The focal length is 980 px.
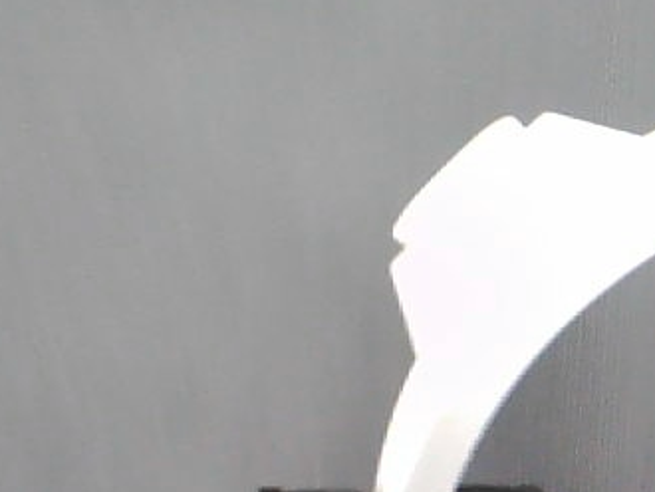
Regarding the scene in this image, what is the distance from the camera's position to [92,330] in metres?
0.391

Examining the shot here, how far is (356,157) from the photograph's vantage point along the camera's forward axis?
412mm

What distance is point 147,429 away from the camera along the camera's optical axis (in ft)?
1.207

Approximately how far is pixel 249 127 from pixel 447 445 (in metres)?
0.337

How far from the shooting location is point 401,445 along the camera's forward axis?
0.105 m

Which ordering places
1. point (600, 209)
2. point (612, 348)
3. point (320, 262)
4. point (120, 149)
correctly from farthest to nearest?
point (120, 149) → point (320, 262) → point (612, 348) → point (600, 209)

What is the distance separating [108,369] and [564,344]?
174 millimetres

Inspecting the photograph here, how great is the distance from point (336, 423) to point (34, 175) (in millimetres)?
175

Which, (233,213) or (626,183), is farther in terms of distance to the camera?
(233,213)

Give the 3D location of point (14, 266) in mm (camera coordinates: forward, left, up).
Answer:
(410, 127, -9)

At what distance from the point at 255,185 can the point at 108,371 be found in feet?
0.317

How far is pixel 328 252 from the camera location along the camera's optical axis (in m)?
0.393

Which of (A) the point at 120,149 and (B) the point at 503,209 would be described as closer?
(B) the point at 503,209

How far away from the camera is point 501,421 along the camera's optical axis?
349 millimetres

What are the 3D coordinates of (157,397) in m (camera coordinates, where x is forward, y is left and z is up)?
(0.373, 0.064, -0.058)

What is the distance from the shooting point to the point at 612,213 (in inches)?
4.13

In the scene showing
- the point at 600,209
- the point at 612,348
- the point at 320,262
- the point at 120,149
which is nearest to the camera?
the point at 600,209

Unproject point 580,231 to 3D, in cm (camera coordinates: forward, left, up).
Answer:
(10.6, -2.8, 0.2)

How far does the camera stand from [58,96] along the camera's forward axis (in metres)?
0.449

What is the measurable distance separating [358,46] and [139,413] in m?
0.186

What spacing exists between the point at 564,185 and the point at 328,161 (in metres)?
0.301

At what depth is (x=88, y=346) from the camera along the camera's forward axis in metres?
0.388

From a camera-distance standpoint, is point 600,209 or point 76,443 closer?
point 600,209
